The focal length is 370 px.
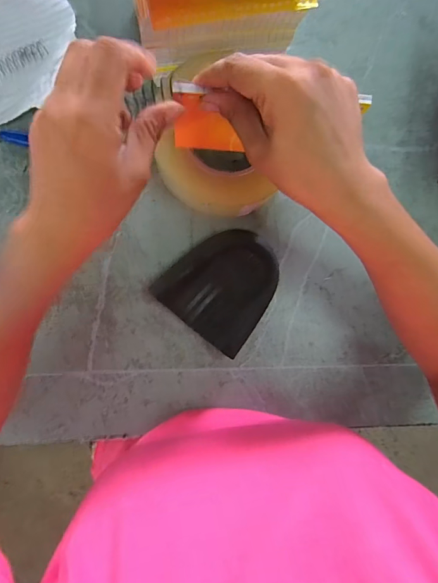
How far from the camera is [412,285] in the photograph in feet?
0.803

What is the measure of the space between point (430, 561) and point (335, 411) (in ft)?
0.639

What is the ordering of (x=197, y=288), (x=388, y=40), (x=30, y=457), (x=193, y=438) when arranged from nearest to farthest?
(x=193, y=438)
(x=197, y=288)
(x=388, y=40)
(x=30, y=457)

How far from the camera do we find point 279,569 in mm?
183

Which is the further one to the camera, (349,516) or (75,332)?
(75,332)

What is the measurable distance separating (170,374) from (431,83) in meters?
0.403

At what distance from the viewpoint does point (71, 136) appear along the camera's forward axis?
18.6cm

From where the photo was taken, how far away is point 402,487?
22.7 centimetres

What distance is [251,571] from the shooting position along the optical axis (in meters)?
0.182

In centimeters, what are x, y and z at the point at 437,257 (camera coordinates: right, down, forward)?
(14.7, -2.3, 24.7)

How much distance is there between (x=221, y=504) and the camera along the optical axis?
0.219m

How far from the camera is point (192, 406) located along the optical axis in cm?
36.6

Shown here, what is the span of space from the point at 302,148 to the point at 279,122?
19 mm

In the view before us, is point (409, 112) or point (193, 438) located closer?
point (193, 438)

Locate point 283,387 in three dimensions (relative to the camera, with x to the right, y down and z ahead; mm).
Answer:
(65, 97, 370)

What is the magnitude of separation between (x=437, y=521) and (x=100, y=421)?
0.920ft

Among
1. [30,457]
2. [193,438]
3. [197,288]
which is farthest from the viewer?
[30,457]

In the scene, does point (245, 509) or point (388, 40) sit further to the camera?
point (388, 40)

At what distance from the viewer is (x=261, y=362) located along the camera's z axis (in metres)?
0.368

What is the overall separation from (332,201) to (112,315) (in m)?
0.233

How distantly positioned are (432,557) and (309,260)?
0.809 ft

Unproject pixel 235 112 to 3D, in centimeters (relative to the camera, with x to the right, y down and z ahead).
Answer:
(1.0, -11.1, 22.7)

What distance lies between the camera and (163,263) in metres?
0.356
